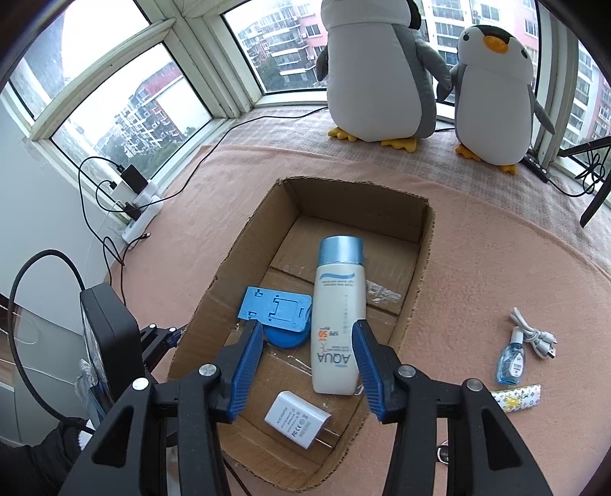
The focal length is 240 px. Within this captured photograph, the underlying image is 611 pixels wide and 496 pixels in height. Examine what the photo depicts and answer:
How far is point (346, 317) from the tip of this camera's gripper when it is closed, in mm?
69

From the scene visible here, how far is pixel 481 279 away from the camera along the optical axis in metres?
0.193

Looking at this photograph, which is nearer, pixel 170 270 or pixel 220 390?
pixel 220 390

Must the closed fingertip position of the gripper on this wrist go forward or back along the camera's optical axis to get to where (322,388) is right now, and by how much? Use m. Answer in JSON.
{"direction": "forward", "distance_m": 0.050}

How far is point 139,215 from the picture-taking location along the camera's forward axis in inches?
16.12

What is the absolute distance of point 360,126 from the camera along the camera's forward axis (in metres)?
0.308

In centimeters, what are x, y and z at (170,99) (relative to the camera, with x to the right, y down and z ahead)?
(-35.0, -42.5, 41.8)

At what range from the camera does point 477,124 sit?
0.686 feet

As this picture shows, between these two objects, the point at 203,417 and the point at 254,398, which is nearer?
the point at 203,417

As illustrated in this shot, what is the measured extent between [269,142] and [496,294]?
44.6 cm

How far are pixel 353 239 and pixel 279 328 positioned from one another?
4.24 inches

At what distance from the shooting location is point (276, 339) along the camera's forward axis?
21.6 cm

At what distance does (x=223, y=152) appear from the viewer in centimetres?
45.7

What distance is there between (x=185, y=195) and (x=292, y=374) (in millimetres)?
403

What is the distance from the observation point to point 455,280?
0.666 ft

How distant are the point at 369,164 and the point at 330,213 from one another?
0.365 ft

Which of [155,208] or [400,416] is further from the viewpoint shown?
[155,208]

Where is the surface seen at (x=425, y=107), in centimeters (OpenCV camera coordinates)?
(16.5, -22.0, 24.5)

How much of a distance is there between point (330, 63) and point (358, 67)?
0.177ft

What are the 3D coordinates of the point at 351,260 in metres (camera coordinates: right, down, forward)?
(0.040, -0.004, 0.208)

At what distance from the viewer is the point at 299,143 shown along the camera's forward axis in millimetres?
384

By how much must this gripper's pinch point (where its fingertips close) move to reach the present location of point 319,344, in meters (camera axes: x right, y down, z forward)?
(0.010, 0.030, 0.060)

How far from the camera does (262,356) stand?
8.81 inches

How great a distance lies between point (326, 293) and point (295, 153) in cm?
27.1

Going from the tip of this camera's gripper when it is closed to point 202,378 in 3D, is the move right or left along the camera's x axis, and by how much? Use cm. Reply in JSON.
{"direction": "left", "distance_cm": 3.8}

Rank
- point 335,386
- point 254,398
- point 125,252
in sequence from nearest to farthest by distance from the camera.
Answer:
point 335,386 → point 254,398 → point 125,252

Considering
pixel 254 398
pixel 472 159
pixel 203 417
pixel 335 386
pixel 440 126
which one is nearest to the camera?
pixel 203 417
